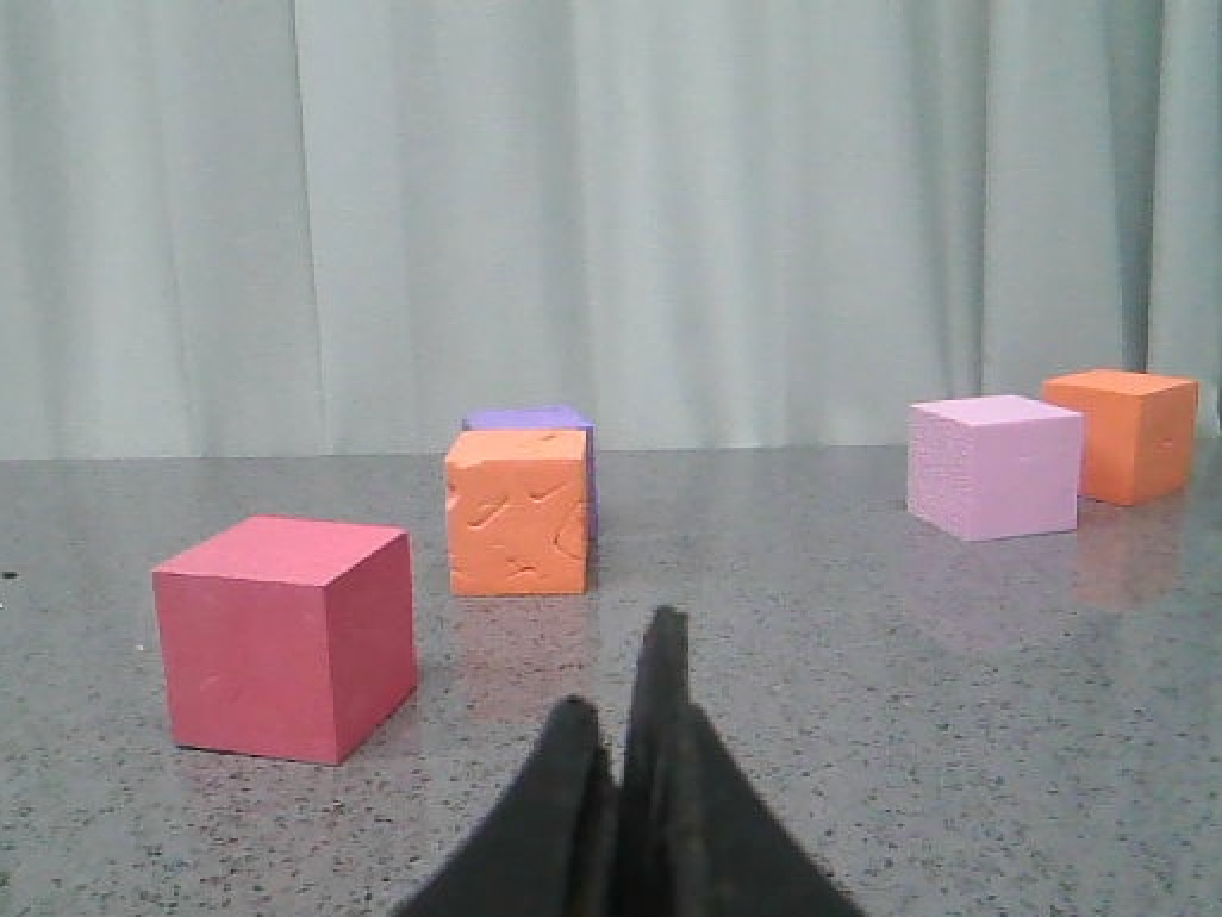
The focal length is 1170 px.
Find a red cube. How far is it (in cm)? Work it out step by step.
Location: (287, 620)
Endpoints: (163, 640), (413, 640)
Apparent span = 413 - 163 = 250 px
Physical span ≈ 8.1 cm
Depth = focal length · physical span / apparent span = 1170 · 8.1 / 250 = 37.9 cm
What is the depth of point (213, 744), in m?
0.38
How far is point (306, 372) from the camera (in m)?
0.79
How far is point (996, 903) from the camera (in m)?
0.29
